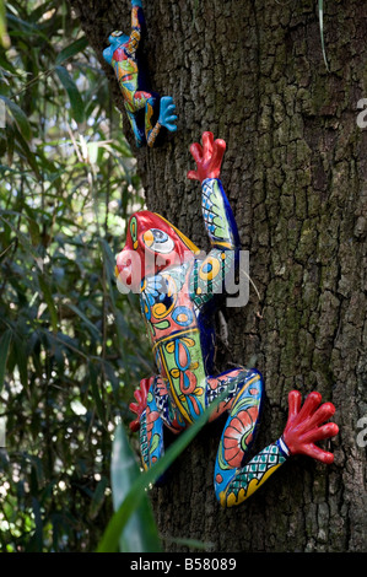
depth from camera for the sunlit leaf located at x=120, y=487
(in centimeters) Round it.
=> Approximately 106 cm
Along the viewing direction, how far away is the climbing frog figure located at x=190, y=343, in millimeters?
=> Approximately 1503 mm
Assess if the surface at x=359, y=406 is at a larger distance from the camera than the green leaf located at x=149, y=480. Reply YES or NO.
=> YES
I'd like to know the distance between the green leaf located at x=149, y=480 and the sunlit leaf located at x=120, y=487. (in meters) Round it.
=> Approximately 0.05 m
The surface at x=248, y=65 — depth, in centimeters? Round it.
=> Approximately 154 cm
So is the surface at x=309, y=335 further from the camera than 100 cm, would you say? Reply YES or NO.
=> YES
